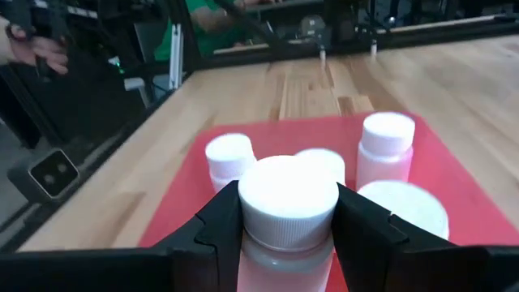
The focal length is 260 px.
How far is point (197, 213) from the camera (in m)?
0.074
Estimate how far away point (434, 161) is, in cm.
27.2
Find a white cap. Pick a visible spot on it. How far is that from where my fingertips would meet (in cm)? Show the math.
Where the fingertips would meet: pixel (289, 193), depth ≈ 10.9 cm
White cap: pixel (289, 191), depth ≈ 8.9 cm
Forward = object depth − fingertip depth = 8.9 − 10.9 = -2.0 cm
Right of the fingertips ≈ -0.2 cm
Down from the fingertips ≈ -0.4 cm
Total distance = √(forward² + right² + down²) = √((-2.0)² + (-0.2)² + (-0.4)²) = 2.0 cm
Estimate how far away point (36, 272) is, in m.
0.033
